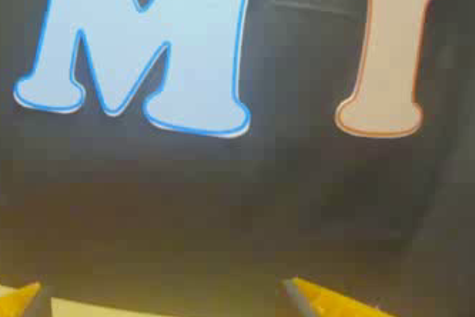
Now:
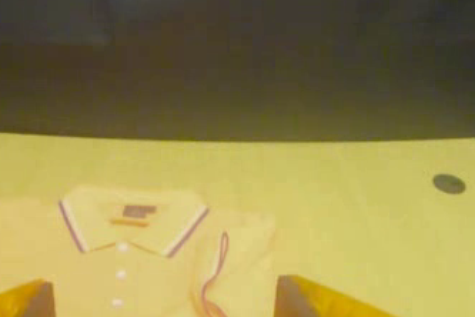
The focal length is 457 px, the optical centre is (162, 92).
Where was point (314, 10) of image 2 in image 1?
[195, 198]
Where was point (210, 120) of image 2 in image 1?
[89, 286]
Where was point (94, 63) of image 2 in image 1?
out of view
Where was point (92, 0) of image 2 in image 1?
out of view
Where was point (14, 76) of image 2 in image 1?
out of view
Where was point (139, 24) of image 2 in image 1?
[34, 190]
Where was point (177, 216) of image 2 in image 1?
out of view
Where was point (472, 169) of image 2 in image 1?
out of view
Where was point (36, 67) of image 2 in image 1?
out of view
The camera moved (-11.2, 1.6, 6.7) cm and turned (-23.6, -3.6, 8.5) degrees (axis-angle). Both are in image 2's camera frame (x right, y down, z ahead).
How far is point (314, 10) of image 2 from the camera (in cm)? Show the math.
Match in image 1: (195, 198)
Lens distortion: too large to triangulate
Depth by eye ≈ 58.8 cm
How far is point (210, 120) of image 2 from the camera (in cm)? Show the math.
Match in image 1: (89, 286)
Lens distortion: too large to triangulate
Depth by eye ≈ 68.7 cm
